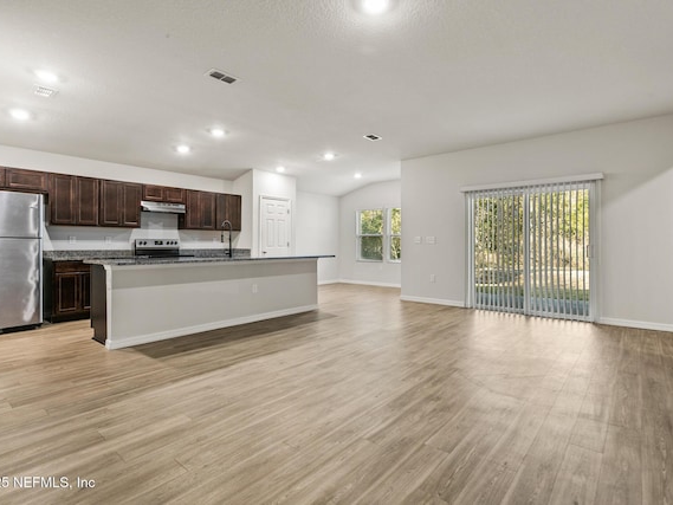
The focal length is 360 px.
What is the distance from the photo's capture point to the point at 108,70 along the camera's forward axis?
3.31 m

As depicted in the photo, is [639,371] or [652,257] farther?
[652,257]

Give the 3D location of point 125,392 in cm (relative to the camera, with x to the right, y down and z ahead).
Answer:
(-155, 103, 269)

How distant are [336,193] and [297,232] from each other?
167 cm

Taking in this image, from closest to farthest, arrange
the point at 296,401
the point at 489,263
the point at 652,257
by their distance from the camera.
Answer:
the point at 296,401, the point at 652,257, the point at 489,263

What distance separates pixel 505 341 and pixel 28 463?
4.05 m

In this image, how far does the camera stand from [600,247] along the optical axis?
487cm

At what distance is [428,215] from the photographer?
660 cm

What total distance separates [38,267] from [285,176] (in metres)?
4.62

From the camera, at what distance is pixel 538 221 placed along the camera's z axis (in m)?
5.34

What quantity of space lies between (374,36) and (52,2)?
2201 mm

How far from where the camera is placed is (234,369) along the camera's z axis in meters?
3.15

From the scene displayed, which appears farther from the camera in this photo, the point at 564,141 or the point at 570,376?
the point at 564,141

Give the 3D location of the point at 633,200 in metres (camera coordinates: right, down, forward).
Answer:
(3.90, -0.68, 4.64)

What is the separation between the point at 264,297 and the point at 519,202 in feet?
13.7

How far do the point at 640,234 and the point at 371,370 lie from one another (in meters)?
4.14

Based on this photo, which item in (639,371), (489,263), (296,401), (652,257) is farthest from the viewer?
(489,263)

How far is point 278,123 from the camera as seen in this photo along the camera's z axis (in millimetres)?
4843

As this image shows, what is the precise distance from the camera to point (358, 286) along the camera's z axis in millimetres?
9231

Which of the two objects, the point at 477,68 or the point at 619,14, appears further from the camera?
the point at 477,68

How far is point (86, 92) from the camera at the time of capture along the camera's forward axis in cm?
376

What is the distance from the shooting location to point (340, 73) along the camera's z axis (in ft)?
11.2

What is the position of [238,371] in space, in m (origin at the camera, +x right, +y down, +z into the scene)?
(-0.83, 1.02, 3.09)
